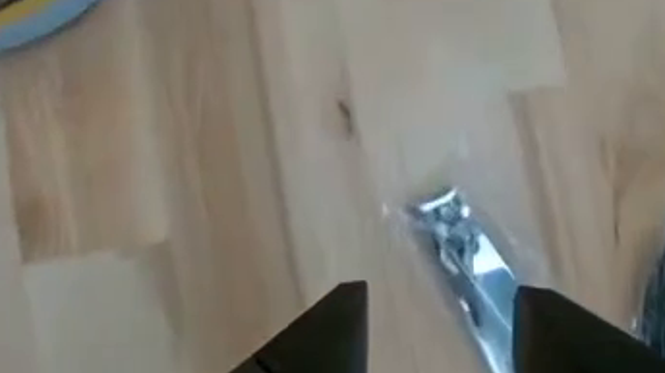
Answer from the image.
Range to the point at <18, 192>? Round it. 19 cm
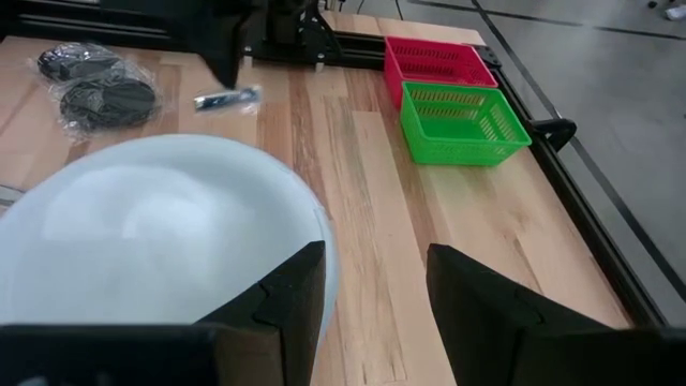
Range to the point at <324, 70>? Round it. 55 cm
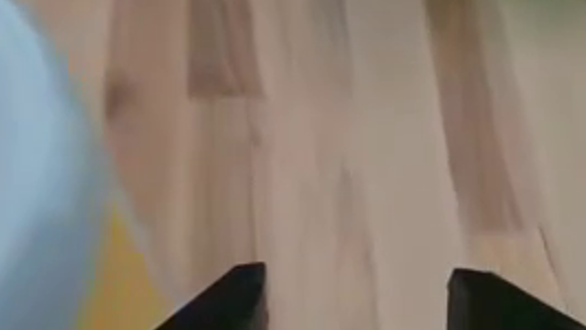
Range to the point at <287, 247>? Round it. 34 cm
